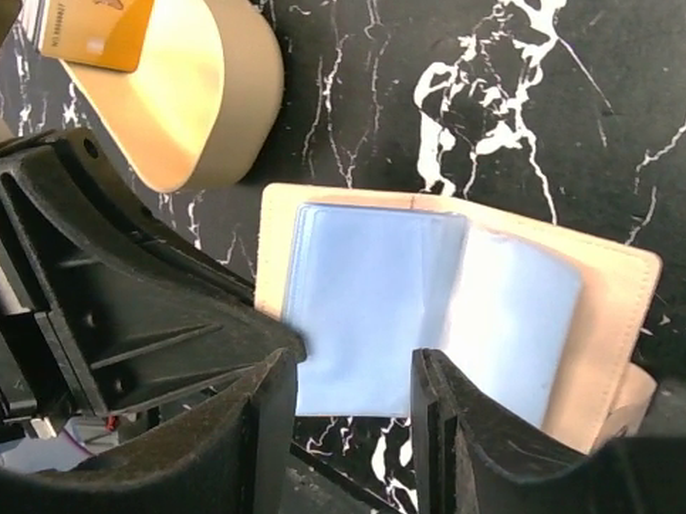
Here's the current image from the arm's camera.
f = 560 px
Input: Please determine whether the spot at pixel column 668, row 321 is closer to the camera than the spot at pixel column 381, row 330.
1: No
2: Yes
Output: 2
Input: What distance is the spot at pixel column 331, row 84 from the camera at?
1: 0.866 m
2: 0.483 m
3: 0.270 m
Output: 3
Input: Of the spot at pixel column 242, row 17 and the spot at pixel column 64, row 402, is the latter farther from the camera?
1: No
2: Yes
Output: 1
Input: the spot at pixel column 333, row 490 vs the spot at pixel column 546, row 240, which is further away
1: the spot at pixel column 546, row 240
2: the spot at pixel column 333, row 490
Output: 2
